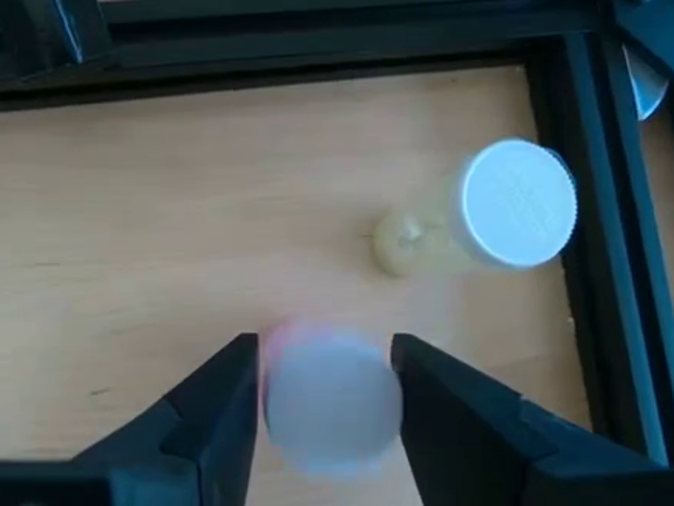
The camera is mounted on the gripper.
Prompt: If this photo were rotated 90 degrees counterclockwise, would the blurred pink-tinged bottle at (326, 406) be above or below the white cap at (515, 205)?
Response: below

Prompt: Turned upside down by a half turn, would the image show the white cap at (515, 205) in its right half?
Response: no

